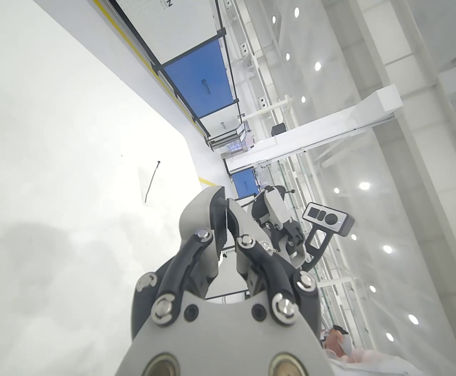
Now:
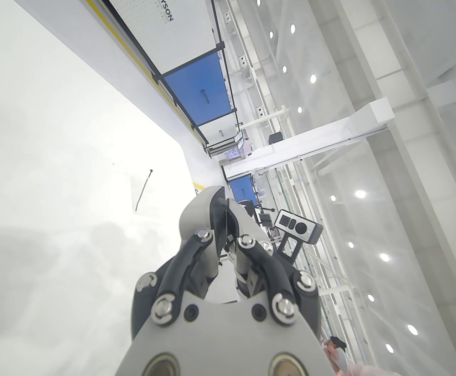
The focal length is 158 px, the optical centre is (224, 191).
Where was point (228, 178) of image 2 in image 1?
[230, 171]
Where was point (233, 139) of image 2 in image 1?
[235, 131]
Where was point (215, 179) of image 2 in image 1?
[218, 172]
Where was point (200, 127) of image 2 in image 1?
[201, 119]
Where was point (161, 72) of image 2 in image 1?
[161, 62]
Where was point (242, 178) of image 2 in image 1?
[244, 171]
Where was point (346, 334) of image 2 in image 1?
[347, 323]
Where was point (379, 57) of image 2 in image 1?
[388, 41]
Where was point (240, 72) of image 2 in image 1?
[241, 61]
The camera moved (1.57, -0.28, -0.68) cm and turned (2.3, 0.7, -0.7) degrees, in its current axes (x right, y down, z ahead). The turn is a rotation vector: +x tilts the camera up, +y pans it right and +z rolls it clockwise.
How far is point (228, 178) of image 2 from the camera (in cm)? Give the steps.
In image 1: (230, 171)
Lens distortion: small
Corrected for the turn = (230, 171) rotated by (-2.3, -0.7, 0.7) degrees = (228, 177)
Parallax in y = 177 - 178 = -1 px, too small to triangulate
Depth by eye ≈ 331.0 cm
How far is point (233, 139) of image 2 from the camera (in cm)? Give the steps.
In image 1: (235, 131)
Lens distortion: small
Corrected for the turn = (235, 131) rotated by (-2.3, -0.7, 0.7) degrees = (234, 138)
Parallax in x = 234 - 233 = 1 px, too small to triangulate
Depth by eye ≈ 262.3 cm
